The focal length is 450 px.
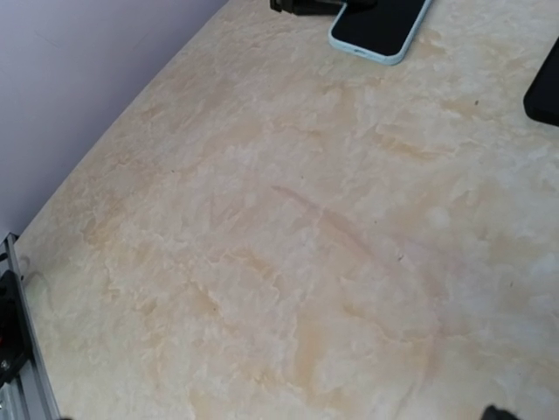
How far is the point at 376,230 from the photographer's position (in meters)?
0.309

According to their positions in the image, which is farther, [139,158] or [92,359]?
[139,158]

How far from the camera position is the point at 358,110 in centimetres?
38.8

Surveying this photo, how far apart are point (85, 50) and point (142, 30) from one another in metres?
0.102

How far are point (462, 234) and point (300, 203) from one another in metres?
0.137

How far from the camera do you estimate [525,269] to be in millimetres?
236

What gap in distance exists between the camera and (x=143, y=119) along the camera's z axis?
24.81 inches

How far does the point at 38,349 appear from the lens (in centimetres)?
45.7

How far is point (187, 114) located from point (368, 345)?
15.66 inches

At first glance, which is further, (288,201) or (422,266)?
(288,201)

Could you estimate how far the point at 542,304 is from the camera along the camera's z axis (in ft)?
0.722

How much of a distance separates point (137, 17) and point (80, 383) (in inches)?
22.35

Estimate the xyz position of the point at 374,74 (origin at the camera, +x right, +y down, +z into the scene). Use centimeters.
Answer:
(9.3, -12.7, 40.3)

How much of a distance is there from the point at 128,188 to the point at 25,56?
0.296m

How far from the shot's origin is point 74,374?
400 mm

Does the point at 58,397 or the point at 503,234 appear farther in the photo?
the point at 58,397

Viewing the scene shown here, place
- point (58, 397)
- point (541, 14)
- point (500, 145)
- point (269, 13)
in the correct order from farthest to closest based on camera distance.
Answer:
point (269, 13), point (58, 397), point (541, 14), point (500, 145)

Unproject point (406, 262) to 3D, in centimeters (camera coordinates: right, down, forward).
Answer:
(8.5, 3.4, 28.2)

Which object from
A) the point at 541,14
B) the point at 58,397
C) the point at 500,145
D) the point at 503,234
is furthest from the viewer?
the point at 58,397

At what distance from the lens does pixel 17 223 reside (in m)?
0.700

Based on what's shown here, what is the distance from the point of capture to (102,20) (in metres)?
0.653

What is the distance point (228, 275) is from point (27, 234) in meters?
0.455

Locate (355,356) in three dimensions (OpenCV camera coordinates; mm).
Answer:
(49, 90, 265)
